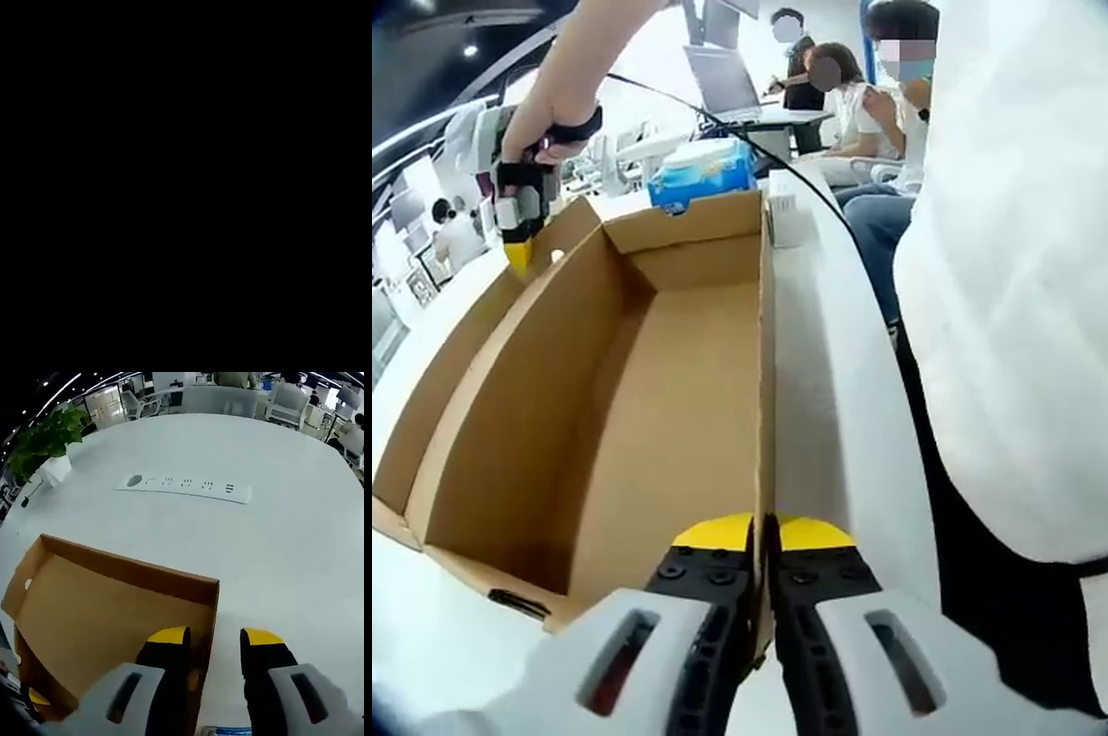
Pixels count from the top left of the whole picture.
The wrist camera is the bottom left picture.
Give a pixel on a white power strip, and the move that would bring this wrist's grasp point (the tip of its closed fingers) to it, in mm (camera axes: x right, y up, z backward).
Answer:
(186, 487), offset (-29, 188, -172)

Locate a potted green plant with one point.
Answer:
(49, 440)

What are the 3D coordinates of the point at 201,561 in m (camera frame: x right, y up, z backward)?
(0.027, -0.011, -0.223)

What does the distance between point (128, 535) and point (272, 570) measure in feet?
0.779

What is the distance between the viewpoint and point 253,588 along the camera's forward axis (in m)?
0.194

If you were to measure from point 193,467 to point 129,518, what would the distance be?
183 mm

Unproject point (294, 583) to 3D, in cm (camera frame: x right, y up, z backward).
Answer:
(15.9, -4.3, -18.4)

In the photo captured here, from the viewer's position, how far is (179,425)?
0.489m

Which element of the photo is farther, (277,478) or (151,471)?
(151,471)

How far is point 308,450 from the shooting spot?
34.6 centimetres

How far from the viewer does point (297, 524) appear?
0.736ft

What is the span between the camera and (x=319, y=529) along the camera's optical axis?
21.3cm

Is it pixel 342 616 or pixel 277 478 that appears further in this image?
pixel 277 478

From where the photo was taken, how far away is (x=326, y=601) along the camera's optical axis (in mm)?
159

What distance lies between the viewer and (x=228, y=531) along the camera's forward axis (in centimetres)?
23.7

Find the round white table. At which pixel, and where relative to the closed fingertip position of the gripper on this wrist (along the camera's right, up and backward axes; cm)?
(297, 546), offset (14.8, 7.1, -8.5)

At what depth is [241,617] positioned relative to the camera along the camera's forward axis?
0.593ft

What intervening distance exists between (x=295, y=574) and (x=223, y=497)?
181 mm

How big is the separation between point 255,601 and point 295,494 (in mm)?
245
